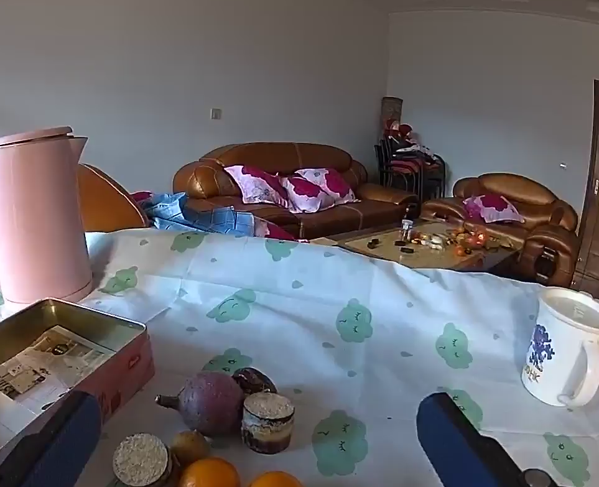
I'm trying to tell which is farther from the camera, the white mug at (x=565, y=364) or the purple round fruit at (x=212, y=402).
the white mug
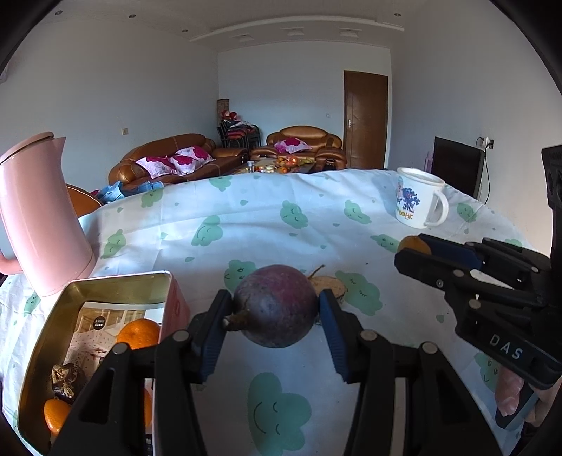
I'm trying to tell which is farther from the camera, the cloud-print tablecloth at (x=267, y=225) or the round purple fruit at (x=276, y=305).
the cloud-print tablecloth
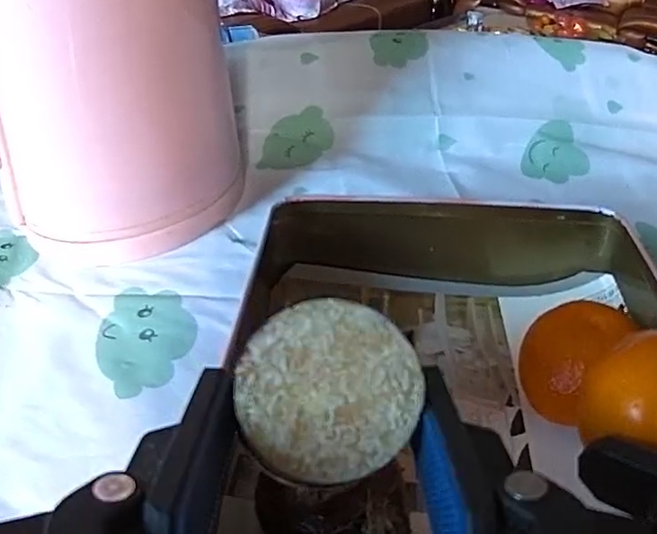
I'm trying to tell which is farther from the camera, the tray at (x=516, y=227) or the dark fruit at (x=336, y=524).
the tray
